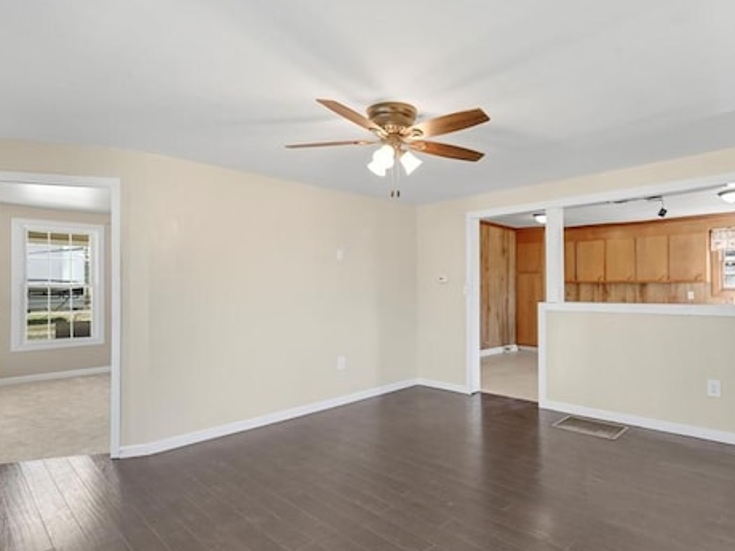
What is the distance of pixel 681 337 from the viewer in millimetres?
3354

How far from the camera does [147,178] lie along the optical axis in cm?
358

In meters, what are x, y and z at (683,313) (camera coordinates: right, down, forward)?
(2.67, 0.32, 3.35)

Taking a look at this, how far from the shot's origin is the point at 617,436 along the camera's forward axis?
10.9 feet

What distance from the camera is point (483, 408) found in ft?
14.1

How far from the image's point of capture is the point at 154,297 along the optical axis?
11.6ft

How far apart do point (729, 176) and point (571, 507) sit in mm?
2786

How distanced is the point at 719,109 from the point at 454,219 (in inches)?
114

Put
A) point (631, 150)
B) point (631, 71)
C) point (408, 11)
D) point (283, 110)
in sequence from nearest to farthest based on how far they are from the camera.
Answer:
1. point (408, 11)
2. point (631, 71)
3. point (283, 110)
4. point (631, 150)

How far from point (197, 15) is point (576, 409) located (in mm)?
4151

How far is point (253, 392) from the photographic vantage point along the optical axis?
401cm

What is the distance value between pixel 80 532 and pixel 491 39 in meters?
3.15

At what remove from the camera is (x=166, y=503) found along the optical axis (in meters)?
2.62

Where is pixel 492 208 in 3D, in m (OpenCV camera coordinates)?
(1.42, -0.74, 4.73)

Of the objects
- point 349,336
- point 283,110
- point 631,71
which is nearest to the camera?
point 631,71

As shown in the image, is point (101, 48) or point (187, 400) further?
point (187, 400)

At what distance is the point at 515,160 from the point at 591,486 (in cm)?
251

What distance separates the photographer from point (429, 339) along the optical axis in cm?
534

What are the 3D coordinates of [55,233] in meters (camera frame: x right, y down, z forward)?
(-4.31, -0.55, 6.60)

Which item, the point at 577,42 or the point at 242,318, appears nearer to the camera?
the point at 577,42

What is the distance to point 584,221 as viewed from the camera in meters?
6.75

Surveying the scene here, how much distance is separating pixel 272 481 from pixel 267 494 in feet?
0.57

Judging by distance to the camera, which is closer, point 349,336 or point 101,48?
point 101,48
